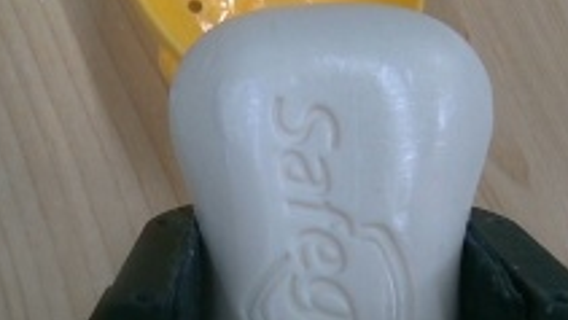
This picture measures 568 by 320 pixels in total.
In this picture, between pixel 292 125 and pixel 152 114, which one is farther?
pixel 152 114

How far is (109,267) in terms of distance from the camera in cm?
16.9

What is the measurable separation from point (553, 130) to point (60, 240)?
16.7 centimetres

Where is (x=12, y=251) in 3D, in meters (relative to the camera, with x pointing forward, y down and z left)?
(0.166, 0.026, 0.078)

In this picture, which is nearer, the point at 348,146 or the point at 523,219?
the point at 348,146

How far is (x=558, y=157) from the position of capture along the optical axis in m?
0.203

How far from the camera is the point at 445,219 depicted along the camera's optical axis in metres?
0.084

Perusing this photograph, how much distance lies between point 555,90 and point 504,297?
0.156 metres

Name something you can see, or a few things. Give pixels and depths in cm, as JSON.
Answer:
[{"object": "white soap bar", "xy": [329, 264], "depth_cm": 8.0}]

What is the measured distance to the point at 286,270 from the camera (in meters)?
0.080

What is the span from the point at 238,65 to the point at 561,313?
52 mm

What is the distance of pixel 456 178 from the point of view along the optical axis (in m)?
0.084

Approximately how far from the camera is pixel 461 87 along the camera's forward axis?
0.084 metres

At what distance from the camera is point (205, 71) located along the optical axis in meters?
0.083

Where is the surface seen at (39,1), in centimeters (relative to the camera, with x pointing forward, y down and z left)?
(18.7, -4.9, 7.6)

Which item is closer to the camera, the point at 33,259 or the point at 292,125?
the point at 292,125

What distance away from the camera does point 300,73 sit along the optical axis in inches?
3.16
